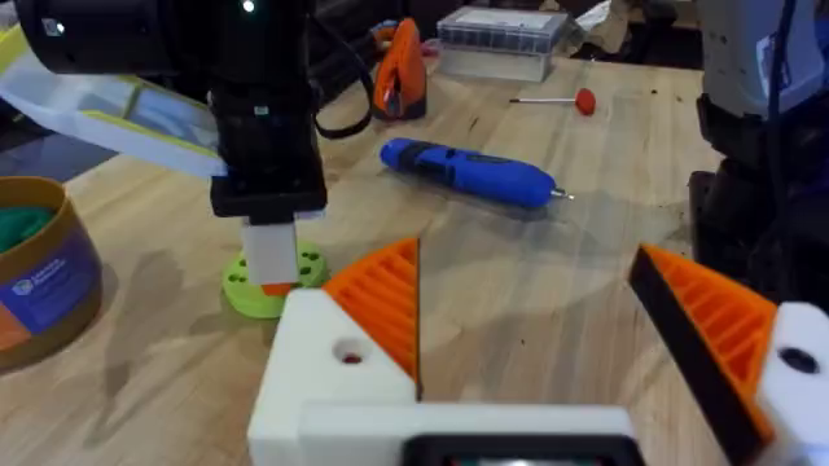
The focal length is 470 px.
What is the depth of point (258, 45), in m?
0.229
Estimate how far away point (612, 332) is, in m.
0.367
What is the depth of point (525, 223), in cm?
48.2
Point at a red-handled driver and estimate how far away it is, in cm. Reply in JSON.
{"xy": [557, 99], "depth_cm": 73.2}
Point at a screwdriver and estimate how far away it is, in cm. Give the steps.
Location: (466, 171)
Opposite edges: (380, 155), (556, 192)
Apparent size = √((556 - 380)² + (192 - 155)²) = 180 px
Real size ≈ 20.6 cm
Depth = focal length · real size / apparent size = 470 · 20.6 / 180 = 53.8 cm
